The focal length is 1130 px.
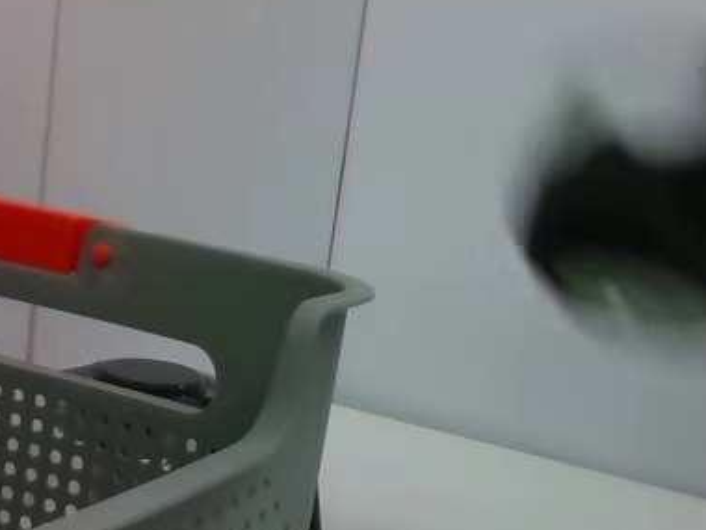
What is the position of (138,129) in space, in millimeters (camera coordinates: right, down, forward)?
(-180, -113, 973)

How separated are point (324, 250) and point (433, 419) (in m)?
0.167

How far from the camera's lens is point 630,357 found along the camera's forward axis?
860 millimetres

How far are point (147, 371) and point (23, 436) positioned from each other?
70 mm

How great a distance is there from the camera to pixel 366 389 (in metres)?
0.953

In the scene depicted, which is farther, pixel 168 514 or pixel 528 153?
pixel 528 153

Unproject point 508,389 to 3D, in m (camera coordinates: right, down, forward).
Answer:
(0.125, 0.100, 0.902)

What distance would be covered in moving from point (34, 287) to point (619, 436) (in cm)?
55.1

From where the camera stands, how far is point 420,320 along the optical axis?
0.928 meters

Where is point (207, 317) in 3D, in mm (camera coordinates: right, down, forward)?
(-53, 19, 410)

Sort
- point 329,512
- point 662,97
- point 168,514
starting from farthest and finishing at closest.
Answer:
1. point 662,97
2. point 329,512
3. point 168,514

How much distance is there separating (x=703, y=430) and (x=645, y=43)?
11.43 inches

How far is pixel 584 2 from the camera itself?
855 millimetres

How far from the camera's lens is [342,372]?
0.960 m

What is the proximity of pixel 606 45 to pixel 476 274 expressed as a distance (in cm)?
19.9

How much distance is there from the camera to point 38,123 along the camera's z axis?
0.908 metres

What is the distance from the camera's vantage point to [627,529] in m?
0.739

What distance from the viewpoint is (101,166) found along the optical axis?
991 millimetres

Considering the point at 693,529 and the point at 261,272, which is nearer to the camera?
the point at 261,272

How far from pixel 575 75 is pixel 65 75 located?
1.419 ft

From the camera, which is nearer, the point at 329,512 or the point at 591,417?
the point at 329,512

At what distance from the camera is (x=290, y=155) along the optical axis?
92.5 centimetres

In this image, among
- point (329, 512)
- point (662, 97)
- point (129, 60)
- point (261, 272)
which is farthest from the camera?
point (129, 60)
